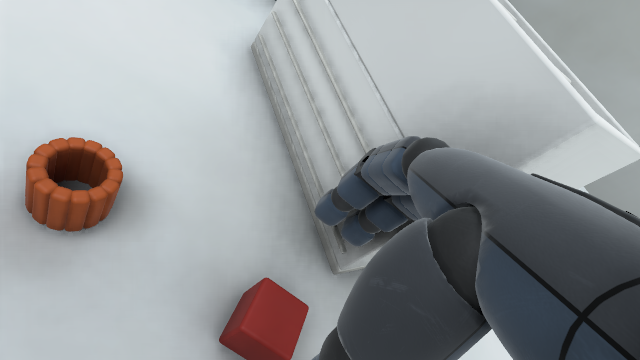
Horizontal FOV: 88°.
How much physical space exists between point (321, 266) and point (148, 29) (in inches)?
8.25

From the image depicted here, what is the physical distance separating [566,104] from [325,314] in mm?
159

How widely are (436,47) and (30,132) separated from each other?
7.89 inches

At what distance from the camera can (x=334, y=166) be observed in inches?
8.65

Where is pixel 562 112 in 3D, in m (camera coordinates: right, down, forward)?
(0.092, -0.026, 0.127)

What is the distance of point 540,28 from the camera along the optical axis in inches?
47.04

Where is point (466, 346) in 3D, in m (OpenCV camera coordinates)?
(0.030, 0.034, 0.069)

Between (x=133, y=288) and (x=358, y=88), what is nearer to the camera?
(x=133, y=288)

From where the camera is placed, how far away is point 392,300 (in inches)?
2.76

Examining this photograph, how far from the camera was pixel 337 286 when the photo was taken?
0.711 ft

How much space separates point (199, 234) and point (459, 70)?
156 millimetres

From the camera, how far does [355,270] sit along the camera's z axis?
23.4 cm

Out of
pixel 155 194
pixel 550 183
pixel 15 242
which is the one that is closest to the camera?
pixel 550 183

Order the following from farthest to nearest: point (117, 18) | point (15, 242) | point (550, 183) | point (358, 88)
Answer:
point (117, 18)
point (358, 88)
point (15, 242)
point (550, 183)

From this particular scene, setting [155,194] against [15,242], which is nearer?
[15,242]

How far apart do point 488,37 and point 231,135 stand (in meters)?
0.165

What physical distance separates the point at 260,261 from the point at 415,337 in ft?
0.450

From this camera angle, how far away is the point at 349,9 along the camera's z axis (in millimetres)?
213

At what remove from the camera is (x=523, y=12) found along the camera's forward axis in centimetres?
123.7

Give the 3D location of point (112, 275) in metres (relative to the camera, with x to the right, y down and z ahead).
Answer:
(-0.091, 0.042, 0.146)

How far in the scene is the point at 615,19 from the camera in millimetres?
1042

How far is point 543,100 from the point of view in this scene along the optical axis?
0.132 m

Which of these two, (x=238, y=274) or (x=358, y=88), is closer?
(x=238, y=274)
